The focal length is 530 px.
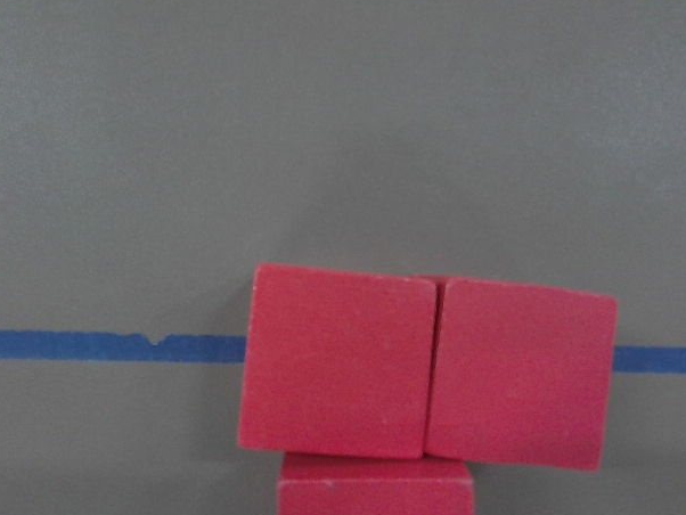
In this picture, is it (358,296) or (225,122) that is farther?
(225,122)

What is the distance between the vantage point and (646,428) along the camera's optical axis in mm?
206

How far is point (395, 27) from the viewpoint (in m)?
0.20

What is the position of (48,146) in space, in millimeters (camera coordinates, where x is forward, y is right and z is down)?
(185, -104, -39)

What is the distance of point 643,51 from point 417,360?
161 millimetres

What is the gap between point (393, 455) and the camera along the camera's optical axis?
0.477 ft

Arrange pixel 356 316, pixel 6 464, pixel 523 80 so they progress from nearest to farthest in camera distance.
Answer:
pixel 356 316 < pixel 6 464 < pixel 523 80

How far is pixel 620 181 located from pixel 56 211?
21.1 cm

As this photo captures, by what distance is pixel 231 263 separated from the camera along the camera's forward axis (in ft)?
0.63

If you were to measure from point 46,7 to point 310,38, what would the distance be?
9.4 cm

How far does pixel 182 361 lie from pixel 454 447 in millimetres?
98

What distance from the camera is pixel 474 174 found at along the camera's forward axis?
202 mm

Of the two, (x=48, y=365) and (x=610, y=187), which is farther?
(x=610, y=187)

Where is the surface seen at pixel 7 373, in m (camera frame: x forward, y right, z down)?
(0.181, -0.116, 0.040)

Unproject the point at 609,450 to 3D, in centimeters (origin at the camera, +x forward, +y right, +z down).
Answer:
(20.5, 10.3, 7.5)

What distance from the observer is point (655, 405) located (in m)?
0.21

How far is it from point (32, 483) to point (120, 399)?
0.135 feet

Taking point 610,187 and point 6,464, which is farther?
point 610,187

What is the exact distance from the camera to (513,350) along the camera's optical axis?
0.15m

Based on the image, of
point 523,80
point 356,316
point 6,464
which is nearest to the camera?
point 356,316

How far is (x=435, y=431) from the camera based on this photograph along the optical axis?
14.7cm

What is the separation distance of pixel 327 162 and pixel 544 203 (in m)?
0.09

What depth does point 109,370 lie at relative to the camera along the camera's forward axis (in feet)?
0.61
